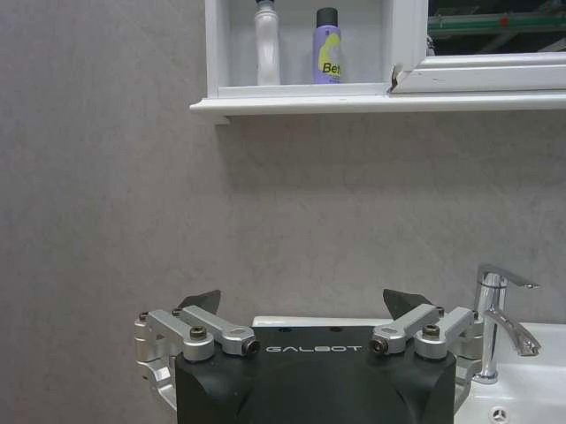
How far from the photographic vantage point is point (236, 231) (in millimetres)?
655

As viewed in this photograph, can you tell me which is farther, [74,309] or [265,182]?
[74,309]

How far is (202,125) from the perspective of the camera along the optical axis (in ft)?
2.08

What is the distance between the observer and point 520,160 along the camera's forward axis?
59.2 centimetres

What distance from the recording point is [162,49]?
24.68 inches

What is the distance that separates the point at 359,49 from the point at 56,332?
2.685 ft

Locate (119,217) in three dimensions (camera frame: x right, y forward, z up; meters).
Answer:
(-0.321, 0.673, -0.002)

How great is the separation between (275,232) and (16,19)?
2.053 feet

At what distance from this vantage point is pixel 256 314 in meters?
0.67

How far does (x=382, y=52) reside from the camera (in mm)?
587

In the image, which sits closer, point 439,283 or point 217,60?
point 217,60

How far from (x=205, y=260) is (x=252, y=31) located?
42.4 cm

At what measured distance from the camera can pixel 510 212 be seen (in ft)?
1.98

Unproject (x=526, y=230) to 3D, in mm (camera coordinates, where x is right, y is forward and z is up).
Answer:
(427, 606, -25)

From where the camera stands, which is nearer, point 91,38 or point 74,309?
point 91,38

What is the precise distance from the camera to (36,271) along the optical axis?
2.304ft

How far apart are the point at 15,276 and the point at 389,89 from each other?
0.80 meters
